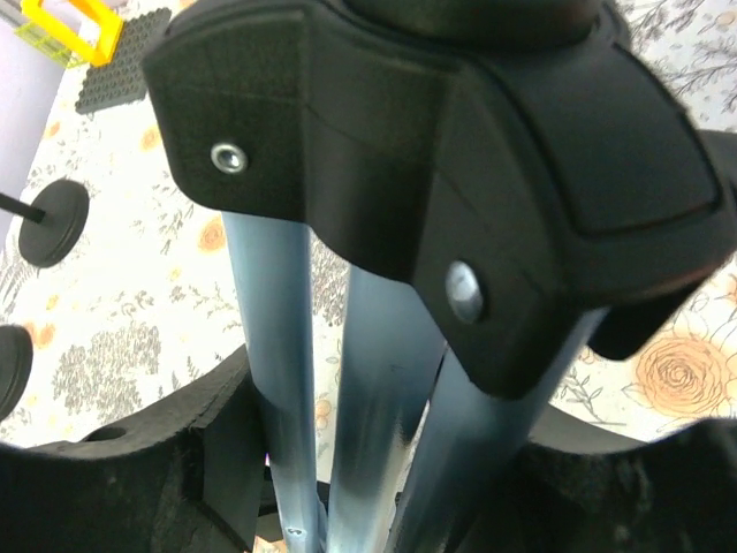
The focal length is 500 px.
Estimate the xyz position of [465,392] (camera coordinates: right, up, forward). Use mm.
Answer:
(13, -16, 68)

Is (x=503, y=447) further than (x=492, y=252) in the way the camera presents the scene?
Yes

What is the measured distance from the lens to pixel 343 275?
37.0 cm

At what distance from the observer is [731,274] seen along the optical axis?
0.260 m

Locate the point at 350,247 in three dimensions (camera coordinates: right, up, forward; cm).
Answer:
(-0.2, 0.4, 6.3)

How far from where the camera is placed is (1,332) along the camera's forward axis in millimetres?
540

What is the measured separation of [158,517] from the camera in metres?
0.059

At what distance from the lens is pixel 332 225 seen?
6.3 cm

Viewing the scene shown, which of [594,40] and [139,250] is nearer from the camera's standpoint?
[594,40]

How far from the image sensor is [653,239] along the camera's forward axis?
0.148 ft

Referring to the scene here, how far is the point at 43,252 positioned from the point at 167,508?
0.605 metres

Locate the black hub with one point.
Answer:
[438, 150]

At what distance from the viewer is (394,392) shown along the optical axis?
85mm

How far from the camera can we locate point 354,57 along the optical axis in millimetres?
49

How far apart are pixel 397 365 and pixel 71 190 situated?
61.1 centimetres

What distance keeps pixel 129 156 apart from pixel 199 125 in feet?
1.860

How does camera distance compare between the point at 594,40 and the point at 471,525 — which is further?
the point at 471,525

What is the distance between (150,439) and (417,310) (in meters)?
0.043
